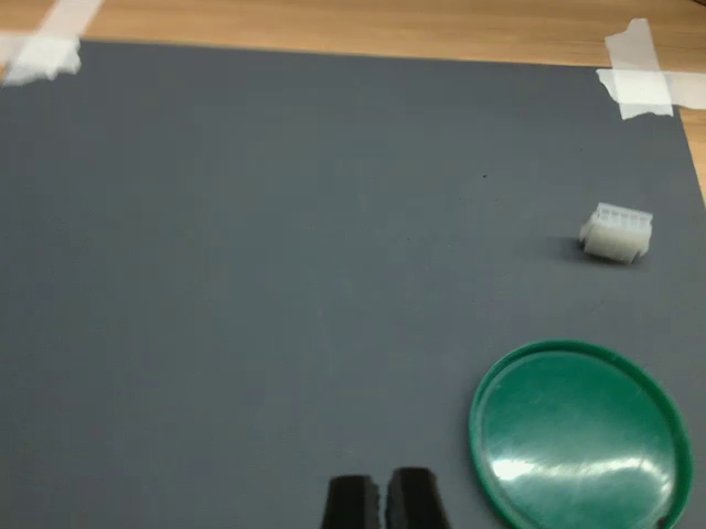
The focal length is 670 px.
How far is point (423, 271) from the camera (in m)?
0.325
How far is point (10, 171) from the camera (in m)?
0.365
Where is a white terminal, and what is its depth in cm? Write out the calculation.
Position in the image: (616, 234)
Edge pixels: (610, 258), (621, 207)
Apparent span = √((621 - 610)² + (258 - 207)²) = 52 px
Physical span ≈ 2.6 cm
Depth = focal length · physical span / apparent span = 670 · 2.6 / 52 = 33.5 cm
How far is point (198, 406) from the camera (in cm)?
28.3
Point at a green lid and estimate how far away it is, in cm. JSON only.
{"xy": [579, 441], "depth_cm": 27.2}
